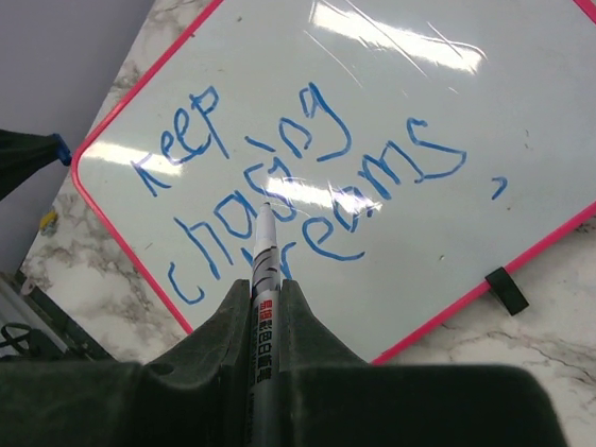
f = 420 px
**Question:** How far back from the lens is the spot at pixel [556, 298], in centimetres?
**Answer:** 27.9 cm

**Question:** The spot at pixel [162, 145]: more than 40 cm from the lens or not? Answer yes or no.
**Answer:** no

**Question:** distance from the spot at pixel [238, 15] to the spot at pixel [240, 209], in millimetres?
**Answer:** 139 mm

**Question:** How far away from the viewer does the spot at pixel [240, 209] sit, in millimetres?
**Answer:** 310 mm

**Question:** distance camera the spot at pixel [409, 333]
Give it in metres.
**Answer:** 0.289 m

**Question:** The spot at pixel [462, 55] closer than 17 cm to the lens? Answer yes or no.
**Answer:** no

